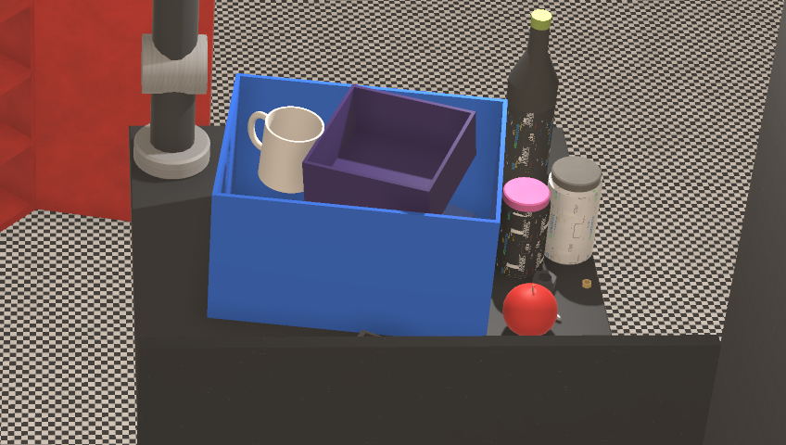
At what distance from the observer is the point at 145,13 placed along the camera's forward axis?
5039 millimetres

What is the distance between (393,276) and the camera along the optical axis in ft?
12.835

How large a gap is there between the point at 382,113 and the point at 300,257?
0.274 m

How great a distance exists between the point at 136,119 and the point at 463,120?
1.328 metres

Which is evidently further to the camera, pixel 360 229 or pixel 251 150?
pixel 251 150

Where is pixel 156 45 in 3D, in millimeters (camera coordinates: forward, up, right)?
(4127, 262, -351)

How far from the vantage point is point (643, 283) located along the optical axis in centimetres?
529.8

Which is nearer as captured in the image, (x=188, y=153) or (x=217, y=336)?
(x=217, y=336)

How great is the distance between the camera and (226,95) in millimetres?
5689

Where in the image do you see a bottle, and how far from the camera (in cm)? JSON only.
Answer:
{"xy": [531, 106], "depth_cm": 417.2}

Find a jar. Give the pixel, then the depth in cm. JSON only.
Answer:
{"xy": [523, 227], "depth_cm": 403.6}

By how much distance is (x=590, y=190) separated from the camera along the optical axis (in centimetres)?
406.0

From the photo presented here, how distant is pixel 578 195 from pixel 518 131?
198mm

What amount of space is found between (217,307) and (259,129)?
1.028 ft

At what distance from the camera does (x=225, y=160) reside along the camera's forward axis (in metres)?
3.955

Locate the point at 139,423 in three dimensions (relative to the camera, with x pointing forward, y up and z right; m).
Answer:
(3.379, -0.244, -0.308)

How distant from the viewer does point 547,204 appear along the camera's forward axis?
13.246 ft

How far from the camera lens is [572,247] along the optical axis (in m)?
4.109

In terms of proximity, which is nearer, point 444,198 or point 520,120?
point 444,198
